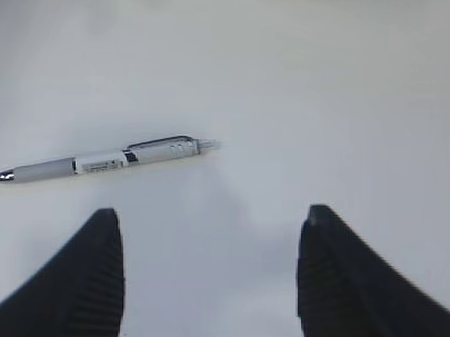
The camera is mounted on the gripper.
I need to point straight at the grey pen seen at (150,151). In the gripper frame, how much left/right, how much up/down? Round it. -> 0.03 m left, 0.11 m down
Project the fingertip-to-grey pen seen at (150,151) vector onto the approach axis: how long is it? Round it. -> about 0.22 m
